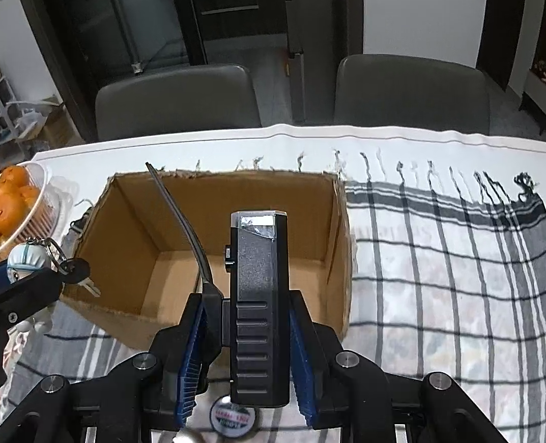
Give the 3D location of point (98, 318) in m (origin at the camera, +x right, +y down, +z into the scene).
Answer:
(-0.146, 0.083, 0.227)

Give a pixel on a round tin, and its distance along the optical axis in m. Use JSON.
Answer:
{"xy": [234, 417], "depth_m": 0.261}

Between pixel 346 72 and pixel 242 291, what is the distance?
0.579m

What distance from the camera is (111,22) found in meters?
1.151

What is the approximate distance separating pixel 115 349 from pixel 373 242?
354mm

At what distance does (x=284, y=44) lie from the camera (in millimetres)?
2764

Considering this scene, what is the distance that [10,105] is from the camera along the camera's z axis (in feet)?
3.902

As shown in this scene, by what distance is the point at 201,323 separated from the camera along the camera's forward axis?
100 mm

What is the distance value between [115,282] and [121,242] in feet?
0.145

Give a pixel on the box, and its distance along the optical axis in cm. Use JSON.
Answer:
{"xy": [132, 227], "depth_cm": 33.6}

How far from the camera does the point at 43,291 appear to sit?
0.390 ft

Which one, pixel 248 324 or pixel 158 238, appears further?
pixel 158 238

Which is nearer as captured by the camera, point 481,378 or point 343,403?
point 343,403

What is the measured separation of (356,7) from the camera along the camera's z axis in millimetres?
1022

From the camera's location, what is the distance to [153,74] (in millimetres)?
571

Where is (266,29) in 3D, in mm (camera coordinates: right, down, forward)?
(-26, -1950, 2772)

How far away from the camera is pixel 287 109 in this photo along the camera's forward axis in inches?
77.09

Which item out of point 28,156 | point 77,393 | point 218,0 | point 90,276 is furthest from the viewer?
point 218,0

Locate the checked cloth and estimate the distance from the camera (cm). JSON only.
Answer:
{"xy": [468, 277], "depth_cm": 35.3}

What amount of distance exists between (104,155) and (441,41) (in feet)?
4.566
